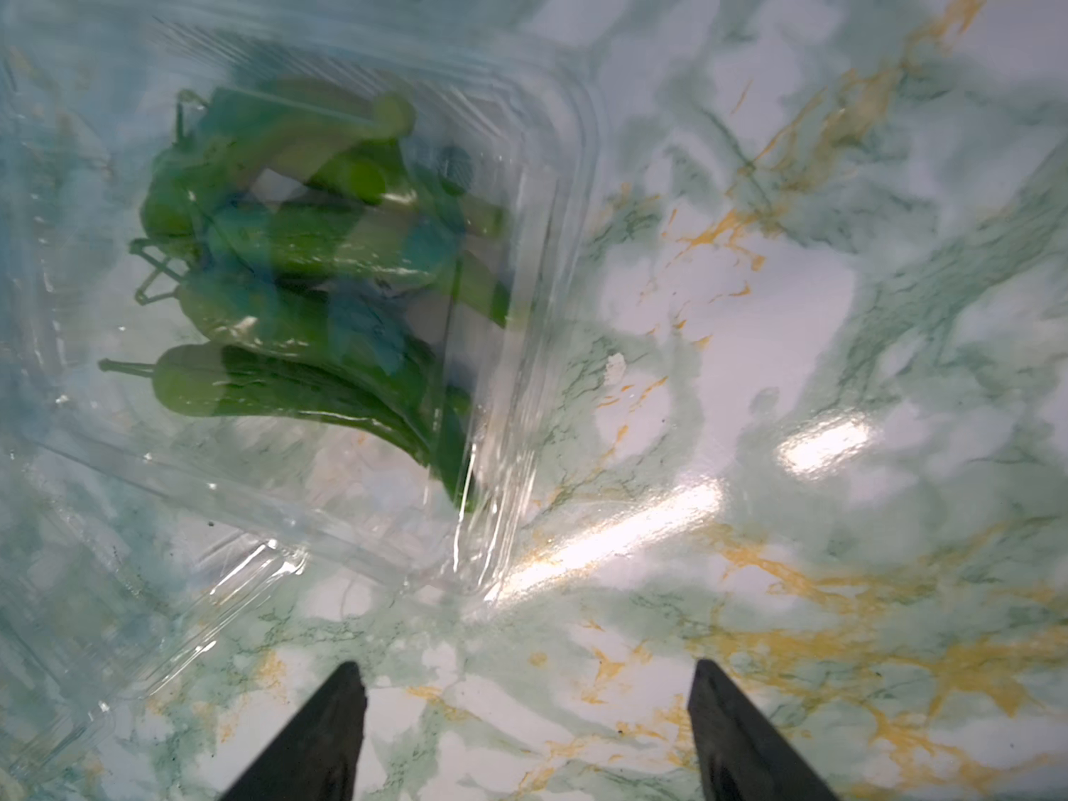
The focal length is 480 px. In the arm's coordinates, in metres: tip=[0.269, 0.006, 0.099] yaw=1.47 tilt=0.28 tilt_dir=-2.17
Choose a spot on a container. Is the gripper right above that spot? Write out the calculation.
Container: at (347, 108)
Where the gripper would land: (571, 483)
Gap right in the picture ≈ -0.076 m
Gap up in the picture ≈ 0.117 m
Picture right, in the arm's axes = (cos(yaw), sin(yaw)) = (cos(1.47), sin(1.47)) = (0.101, 0.995)
Picture up, in the arm's axes = (-sin(yaw), cos(yaw)) = (-0.995, 0.101)
Move = gap right × picture right + gap up × picture up = -0.076 × (0.101, 0.995) + 0.117 × (-0.995, 0.101) = (-0.124, -0.064) m
Goal = tip + move = (0.269, 0.006) + (-0.124, -0.064) = (0.145, -0.058) m
Length of the move = √((-0.124)² + (-0.064)²) = 0.140 m
Lined up (within 0.02 m)? 0.140 ≥ 0.02, so no
